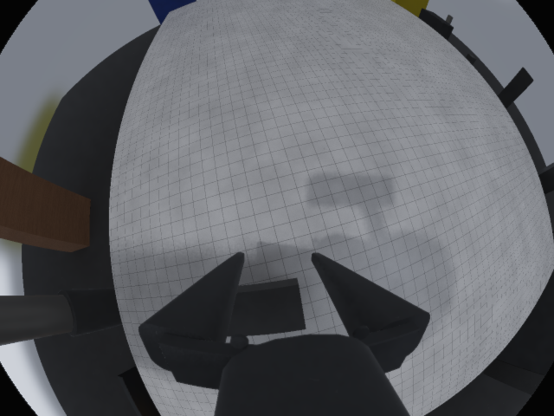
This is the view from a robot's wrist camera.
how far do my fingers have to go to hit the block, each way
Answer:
Left 0.9 centimeters, down 3.3 centimeters, back 2.4 centimeters.
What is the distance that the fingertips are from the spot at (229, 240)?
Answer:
6.9 centimeters.
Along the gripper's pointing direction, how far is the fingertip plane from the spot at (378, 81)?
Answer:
11.3 centimeters.
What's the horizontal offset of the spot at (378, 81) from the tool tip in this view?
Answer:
Right 17.1 centimeters.
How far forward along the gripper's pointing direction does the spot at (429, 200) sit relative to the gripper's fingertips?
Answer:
3.5 centimeters.
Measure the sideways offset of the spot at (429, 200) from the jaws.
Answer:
Right 19.0 centimeters.
